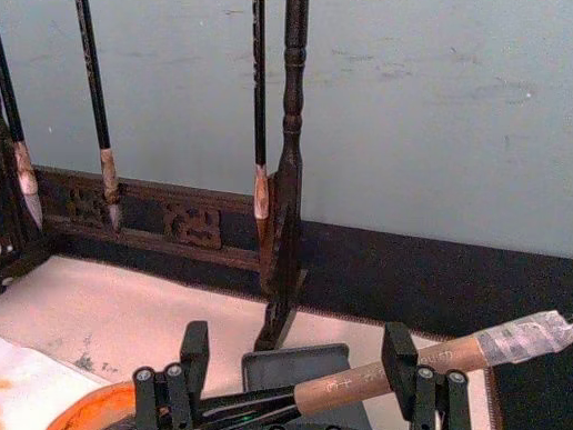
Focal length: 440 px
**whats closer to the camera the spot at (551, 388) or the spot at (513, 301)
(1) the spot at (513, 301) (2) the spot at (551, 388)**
(2) the spot at (551, 388)

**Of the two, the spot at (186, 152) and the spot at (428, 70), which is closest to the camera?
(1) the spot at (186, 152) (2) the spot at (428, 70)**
(2) the spot at (428, 70)

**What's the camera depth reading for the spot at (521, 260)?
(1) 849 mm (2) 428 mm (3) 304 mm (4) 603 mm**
(2) 428 mm

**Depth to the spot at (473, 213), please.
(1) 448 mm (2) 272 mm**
(1) 448 mm

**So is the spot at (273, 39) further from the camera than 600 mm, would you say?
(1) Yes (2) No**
(2) No

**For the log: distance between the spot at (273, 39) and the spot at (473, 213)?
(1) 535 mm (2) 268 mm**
(2) 268 mm

